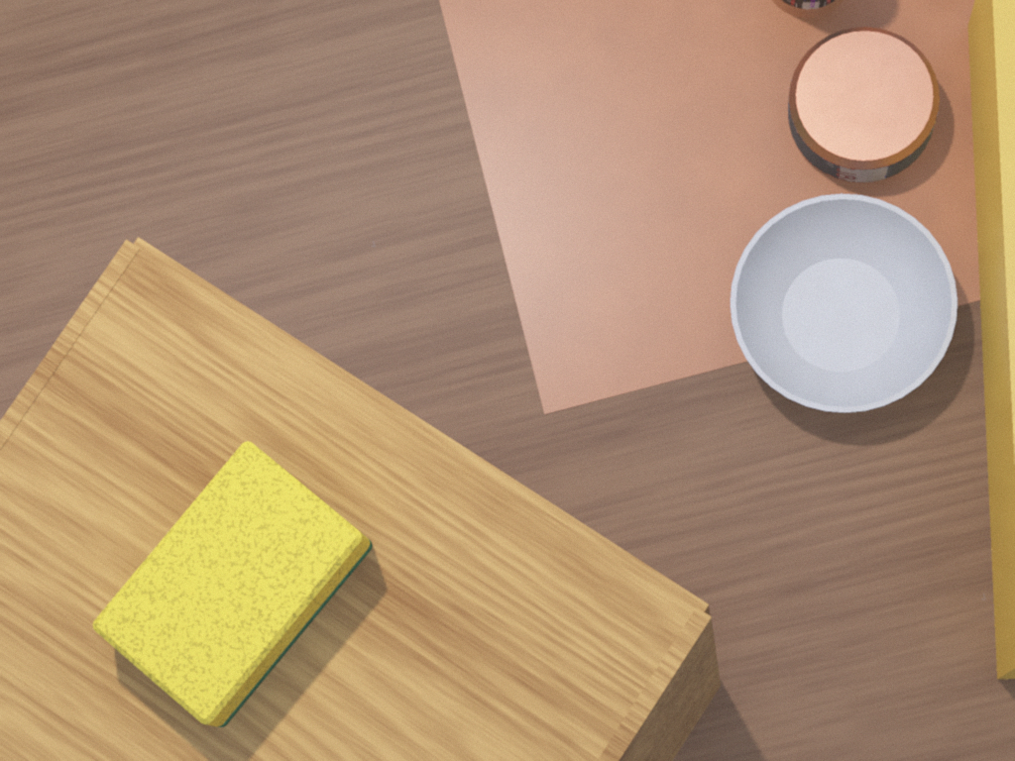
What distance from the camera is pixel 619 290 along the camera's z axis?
1298 mm

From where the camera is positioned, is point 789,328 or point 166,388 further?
point 789,328

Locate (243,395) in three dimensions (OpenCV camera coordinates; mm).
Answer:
(-106, 6, 894)

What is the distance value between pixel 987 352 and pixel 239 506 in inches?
21.27

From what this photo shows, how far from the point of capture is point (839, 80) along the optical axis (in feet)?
4.18

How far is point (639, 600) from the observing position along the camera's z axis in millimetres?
861

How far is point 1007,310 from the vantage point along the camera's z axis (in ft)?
3.78

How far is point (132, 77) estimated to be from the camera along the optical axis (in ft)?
4.45

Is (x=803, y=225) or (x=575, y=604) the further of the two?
(x=803, y=225)

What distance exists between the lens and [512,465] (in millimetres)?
1285

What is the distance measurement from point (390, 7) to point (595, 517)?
0.34 meters

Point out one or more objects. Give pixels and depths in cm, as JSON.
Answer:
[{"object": "bowl", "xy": [844, 302], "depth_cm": 127.9}, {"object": "sponge", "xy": [232, 586], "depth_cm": 84.9}]

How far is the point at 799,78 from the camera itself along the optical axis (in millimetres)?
1276

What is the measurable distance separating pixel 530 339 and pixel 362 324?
0.10m

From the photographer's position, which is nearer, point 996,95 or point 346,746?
point 346,746

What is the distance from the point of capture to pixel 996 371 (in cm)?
120.4

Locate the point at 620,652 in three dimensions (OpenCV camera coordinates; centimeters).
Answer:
(4.3, 10.4, 85.8)
